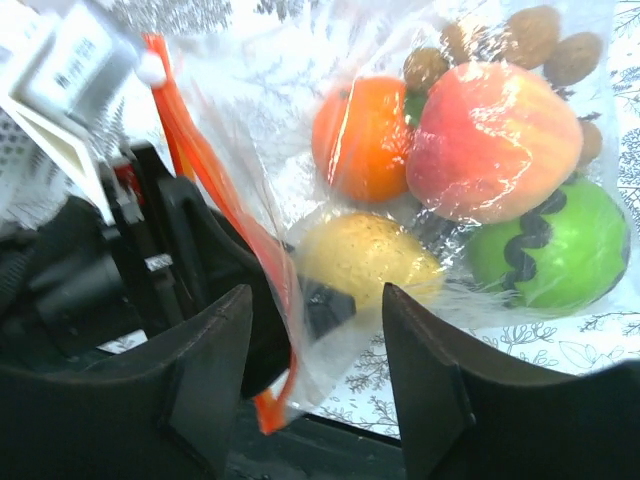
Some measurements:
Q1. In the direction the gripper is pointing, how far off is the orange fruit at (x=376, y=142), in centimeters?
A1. Roughly 10.9 cm

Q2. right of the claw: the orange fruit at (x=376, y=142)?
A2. Yes

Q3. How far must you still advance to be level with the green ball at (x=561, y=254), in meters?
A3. Roughly 0.042 m

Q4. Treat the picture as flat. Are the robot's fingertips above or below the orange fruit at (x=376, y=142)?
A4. Below

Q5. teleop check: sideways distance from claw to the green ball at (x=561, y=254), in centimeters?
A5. 12.3 cm to the right

